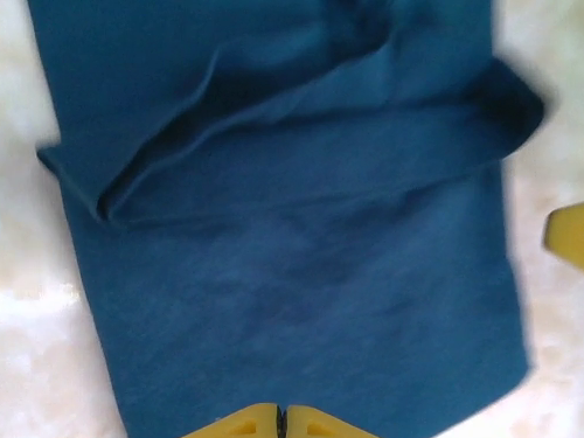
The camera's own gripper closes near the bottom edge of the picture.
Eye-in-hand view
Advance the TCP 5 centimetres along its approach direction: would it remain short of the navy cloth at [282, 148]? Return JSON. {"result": true}
